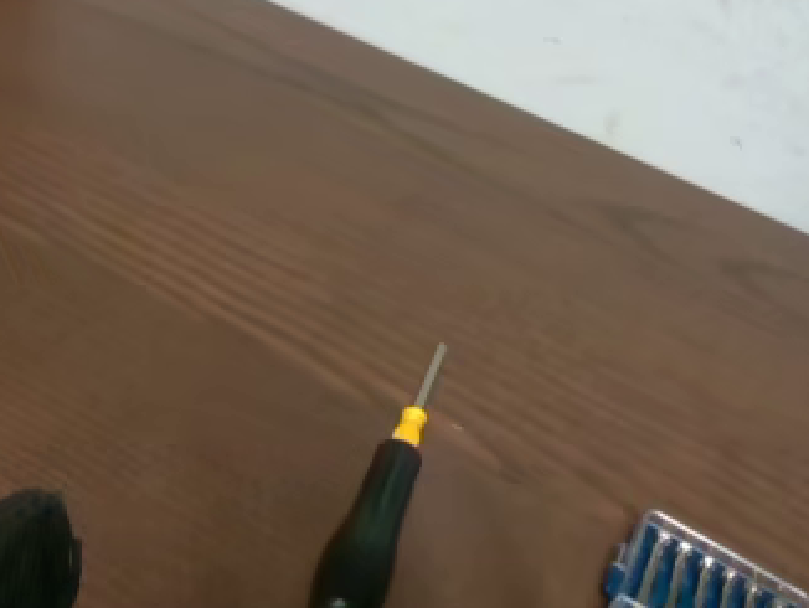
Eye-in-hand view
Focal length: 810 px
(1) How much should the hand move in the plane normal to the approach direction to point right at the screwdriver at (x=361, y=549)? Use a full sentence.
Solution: Aligning the claw with the screwdriver at (x=361, y=549) in the gripper's frame takes 3.5 cm left and 12.6 cm down.
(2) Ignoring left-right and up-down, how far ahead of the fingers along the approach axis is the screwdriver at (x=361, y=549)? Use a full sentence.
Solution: Measured along the approach axis, the fingertips are short of the screwdriver at (x=361, y=549) by 12.0 cm.
